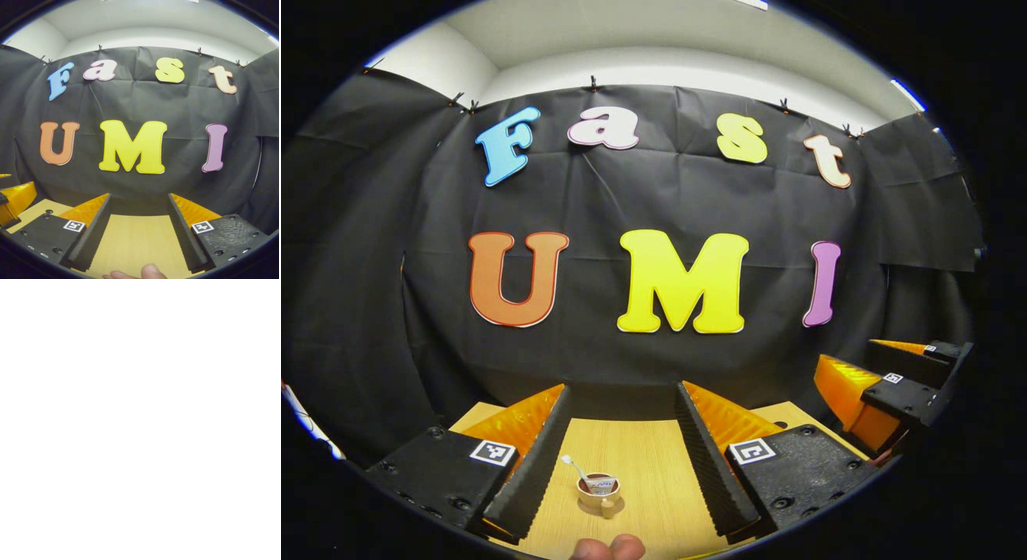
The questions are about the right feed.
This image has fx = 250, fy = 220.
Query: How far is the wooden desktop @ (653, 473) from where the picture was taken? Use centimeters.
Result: 42.7
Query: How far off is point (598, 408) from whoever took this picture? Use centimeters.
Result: 63.8
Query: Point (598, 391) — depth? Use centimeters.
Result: 63.3
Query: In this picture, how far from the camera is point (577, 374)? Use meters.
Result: 0.622
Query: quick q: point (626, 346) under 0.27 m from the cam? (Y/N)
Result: N
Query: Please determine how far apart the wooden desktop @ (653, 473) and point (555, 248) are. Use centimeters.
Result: 72.8
